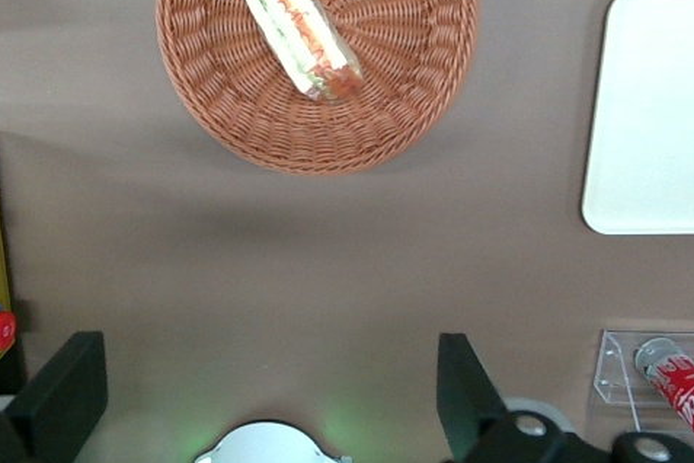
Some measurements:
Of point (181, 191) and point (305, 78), point (305, 78) is higher.
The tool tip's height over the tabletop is 44.1 cm.
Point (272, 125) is 2.1 cm above the tabletop.
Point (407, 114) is 4.1 cm above the tabletop.
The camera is 58.3 cm above the tabletop.
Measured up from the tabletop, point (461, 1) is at 5.8 cm.
